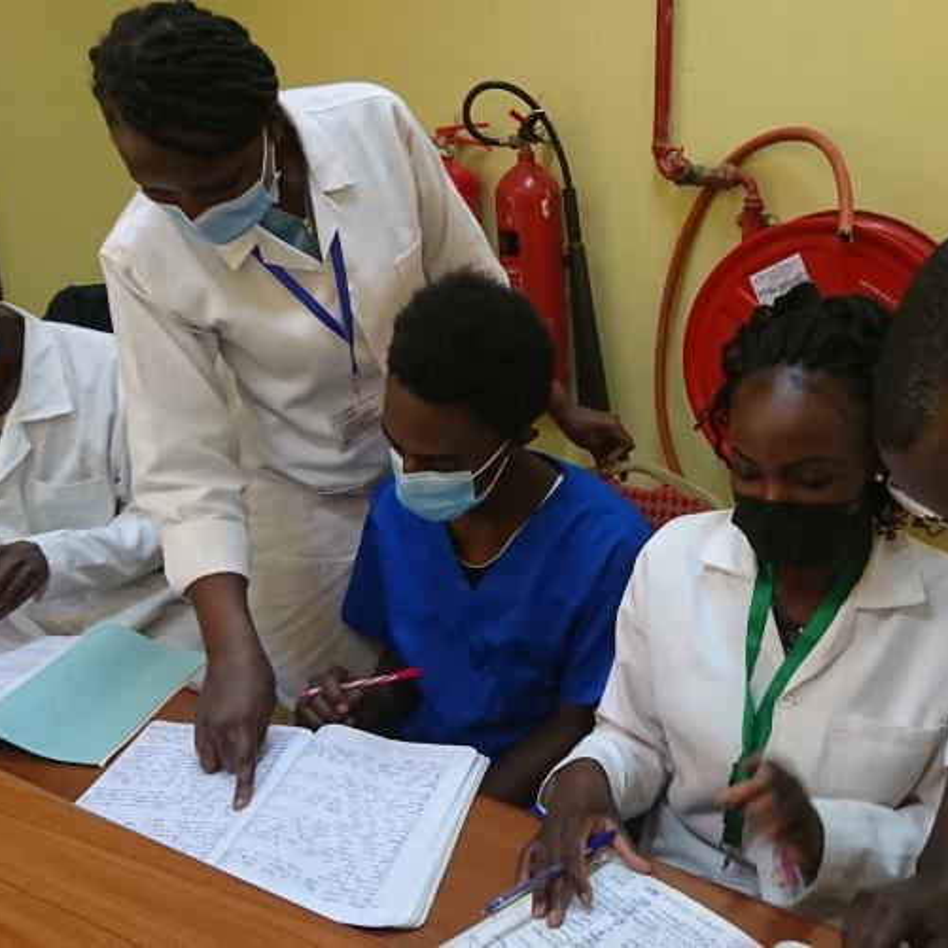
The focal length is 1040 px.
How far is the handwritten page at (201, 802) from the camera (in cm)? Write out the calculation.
Edge pixels: (76, 802), (312, 734)
Physical span ≈ 26.8 cm
Apparent span = √((312 - 76)² + (802 - 734)²) = 246 px
Depth = focal length · physical span / apparent span = 1040 · 26.8 / 246 = 113.3 cm
